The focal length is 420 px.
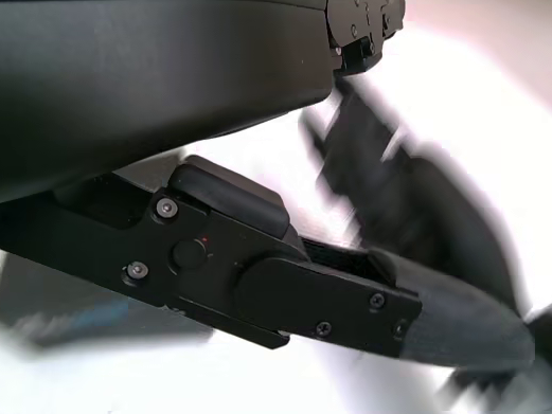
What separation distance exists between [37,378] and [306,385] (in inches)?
5.51

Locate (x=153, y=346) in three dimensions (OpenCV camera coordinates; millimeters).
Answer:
(-66, 75, 231)

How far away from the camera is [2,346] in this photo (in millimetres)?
209

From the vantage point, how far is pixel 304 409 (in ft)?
0.794

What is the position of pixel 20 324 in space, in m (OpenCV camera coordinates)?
(-0.128, 0.059, 0.217)

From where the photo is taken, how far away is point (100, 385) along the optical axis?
21.4 centimetres

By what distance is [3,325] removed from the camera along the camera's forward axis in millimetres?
215

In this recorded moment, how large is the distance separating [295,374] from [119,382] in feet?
0.315

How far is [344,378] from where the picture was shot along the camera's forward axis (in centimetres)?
25.8

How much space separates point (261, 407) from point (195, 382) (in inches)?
1.52

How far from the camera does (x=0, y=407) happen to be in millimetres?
197

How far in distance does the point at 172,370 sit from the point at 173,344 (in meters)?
0.013

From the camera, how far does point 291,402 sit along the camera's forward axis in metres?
0.241

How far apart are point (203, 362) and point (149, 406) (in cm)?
3.4

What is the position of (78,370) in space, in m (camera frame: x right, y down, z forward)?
(-0.097, 0.081, 0.214)

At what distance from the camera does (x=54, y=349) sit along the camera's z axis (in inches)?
8.48

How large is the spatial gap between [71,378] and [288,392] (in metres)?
0.114

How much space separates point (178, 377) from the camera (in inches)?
8.97
